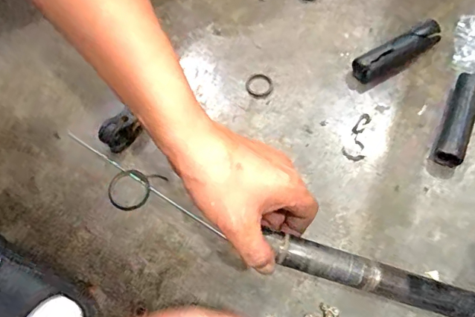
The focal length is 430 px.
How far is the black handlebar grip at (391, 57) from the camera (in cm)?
54.8
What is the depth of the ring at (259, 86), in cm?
55.8
